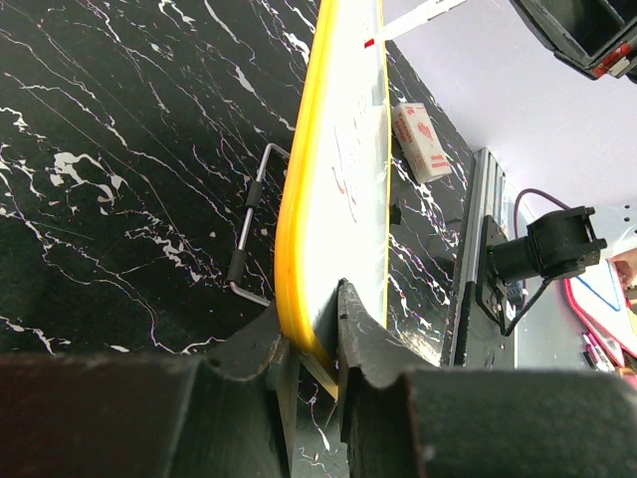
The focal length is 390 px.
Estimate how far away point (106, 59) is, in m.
0.273
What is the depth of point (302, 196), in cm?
9.3
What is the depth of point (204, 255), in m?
0.276
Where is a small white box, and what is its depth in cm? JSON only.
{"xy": [412, 124], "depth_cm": 54.1}
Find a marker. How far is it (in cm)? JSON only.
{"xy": [405, 25], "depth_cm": 22.8}
